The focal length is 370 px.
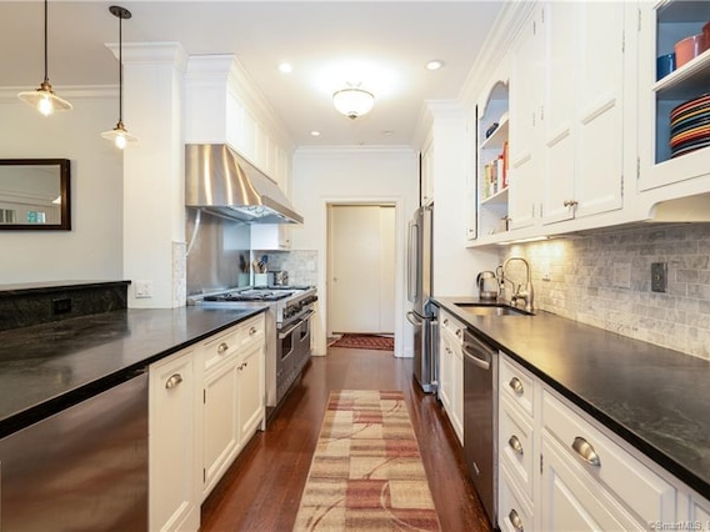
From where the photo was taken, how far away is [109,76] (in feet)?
9.80

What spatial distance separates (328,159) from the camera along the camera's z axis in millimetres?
4897

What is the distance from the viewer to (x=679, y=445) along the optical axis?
2.29ft

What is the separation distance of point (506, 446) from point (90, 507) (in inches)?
57.6

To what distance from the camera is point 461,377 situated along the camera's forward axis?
7.54 feet

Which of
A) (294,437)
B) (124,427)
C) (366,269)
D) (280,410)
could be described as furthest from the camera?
(366,269)

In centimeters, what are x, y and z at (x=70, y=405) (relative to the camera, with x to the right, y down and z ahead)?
(-74, 36, 96)

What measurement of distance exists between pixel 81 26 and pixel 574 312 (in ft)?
11.6

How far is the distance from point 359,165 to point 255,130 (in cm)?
178

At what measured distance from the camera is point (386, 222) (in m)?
6.62

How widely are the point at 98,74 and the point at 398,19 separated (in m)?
2.44

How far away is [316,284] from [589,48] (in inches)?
152

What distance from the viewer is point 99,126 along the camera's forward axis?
3.20 m

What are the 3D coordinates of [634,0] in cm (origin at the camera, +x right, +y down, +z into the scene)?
(91, -87, 120)

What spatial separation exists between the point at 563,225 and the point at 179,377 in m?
1.80

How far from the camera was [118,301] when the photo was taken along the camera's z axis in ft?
8.11

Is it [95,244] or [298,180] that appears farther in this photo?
[298,180]

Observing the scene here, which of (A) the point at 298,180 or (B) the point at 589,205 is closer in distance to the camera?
(B) the point at 589,205

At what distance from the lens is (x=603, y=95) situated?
135cm

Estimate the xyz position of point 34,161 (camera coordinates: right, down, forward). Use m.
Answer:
(-2.79, -0.91, 3.18)

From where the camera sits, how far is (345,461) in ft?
7.50

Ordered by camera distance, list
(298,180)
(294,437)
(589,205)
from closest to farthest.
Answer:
(589,205) → (294,437) → (298,180)

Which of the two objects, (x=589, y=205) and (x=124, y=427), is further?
(x=589, y=205)
